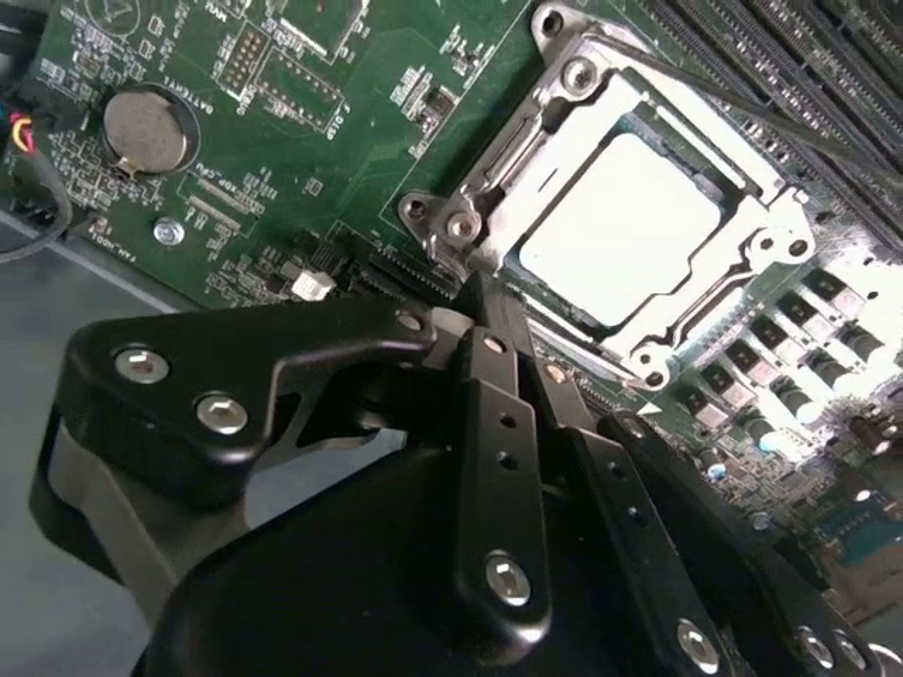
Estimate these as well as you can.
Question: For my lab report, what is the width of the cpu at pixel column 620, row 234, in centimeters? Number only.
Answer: 4.5

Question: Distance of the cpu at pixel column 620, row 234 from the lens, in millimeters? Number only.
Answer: 151

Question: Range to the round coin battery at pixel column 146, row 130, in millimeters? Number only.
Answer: 140

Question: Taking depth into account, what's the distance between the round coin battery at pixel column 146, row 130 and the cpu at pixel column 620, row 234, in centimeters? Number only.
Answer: 12.6

